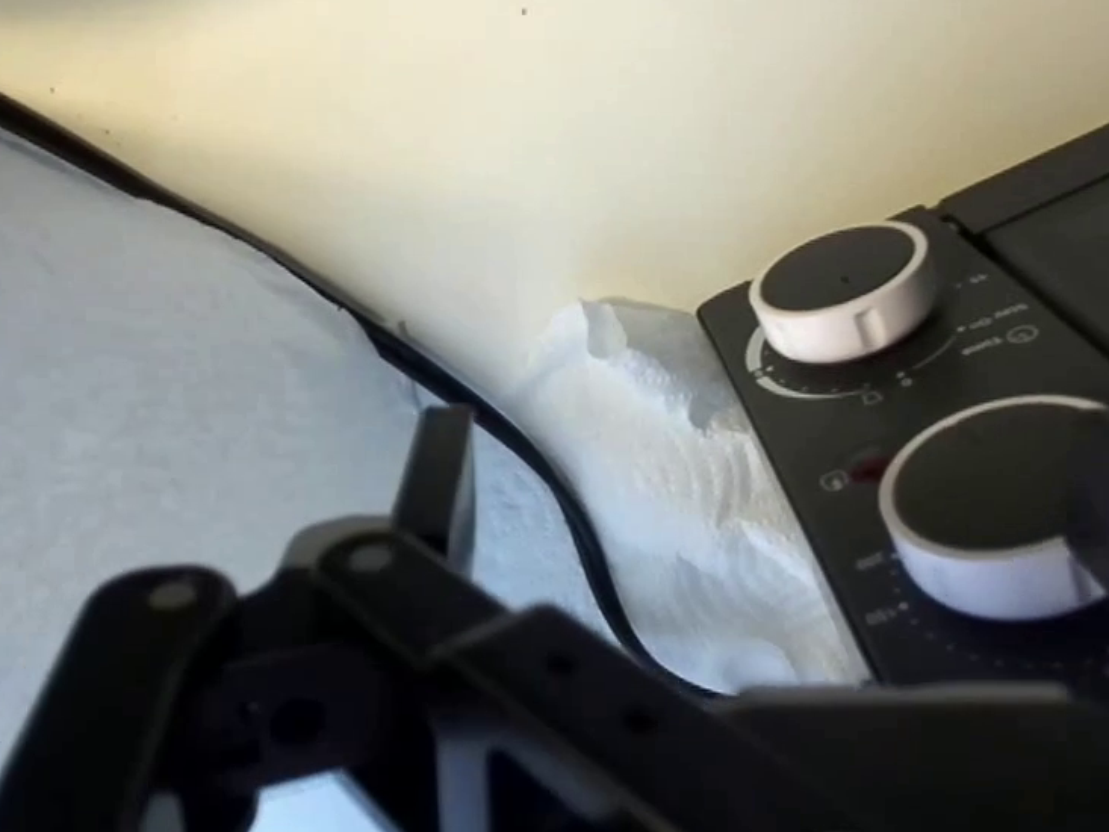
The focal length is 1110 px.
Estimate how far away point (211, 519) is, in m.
0.244
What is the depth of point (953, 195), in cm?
30.0
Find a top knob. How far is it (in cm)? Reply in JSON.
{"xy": [843, 297], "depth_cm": 24.2}
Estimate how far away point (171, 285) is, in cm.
27.0
